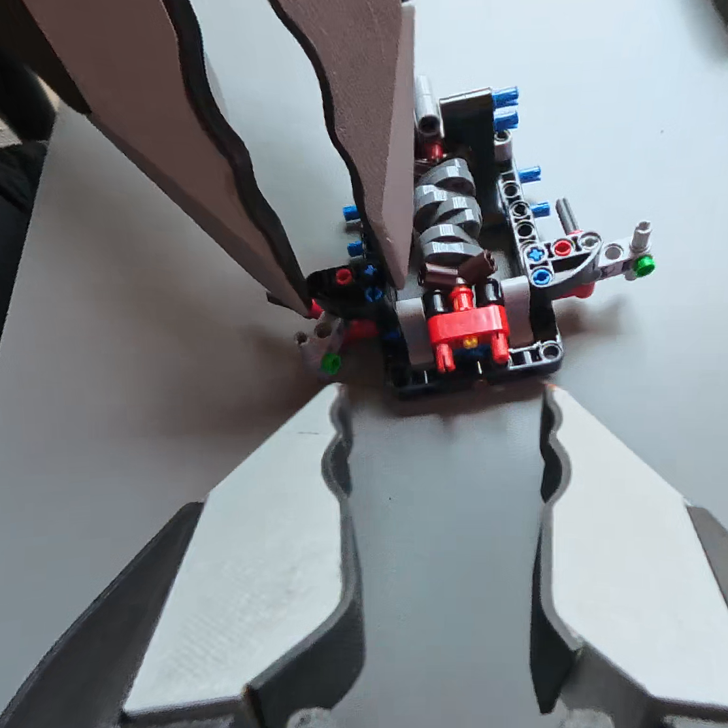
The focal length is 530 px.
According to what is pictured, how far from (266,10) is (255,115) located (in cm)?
6.1

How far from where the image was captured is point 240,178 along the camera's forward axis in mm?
135

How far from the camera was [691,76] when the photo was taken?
21.1cm

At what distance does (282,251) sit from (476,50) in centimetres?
15.2

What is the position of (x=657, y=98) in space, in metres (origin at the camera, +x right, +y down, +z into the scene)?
(0.117, -0.103, 0.209)

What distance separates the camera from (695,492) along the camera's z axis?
0.14 metres

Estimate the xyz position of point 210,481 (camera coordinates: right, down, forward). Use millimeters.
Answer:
(-48, 40, 175)

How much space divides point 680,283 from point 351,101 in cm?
12.3

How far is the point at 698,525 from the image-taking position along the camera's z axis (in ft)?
0.25

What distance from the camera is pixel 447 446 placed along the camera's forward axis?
0.16 meters

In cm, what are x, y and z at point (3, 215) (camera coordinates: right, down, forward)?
(-17.6, -6.9, 31.3)

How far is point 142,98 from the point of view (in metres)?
0.13

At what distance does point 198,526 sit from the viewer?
0.292ft

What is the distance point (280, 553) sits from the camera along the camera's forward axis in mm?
82

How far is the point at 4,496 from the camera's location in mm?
187
